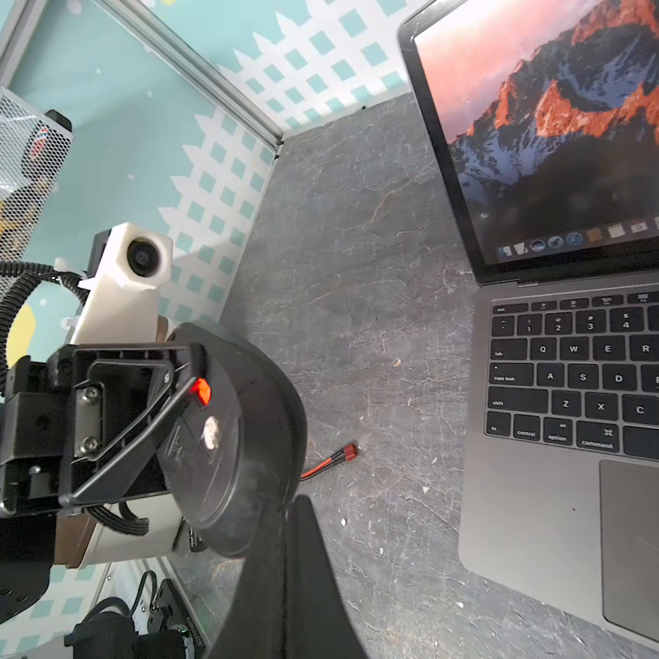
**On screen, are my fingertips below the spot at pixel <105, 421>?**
Yes.

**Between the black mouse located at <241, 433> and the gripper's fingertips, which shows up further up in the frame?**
The black mouse located at <241, 433>.

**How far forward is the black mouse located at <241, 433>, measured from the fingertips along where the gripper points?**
23 mm.

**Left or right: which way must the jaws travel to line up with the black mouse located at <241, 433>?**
Left.

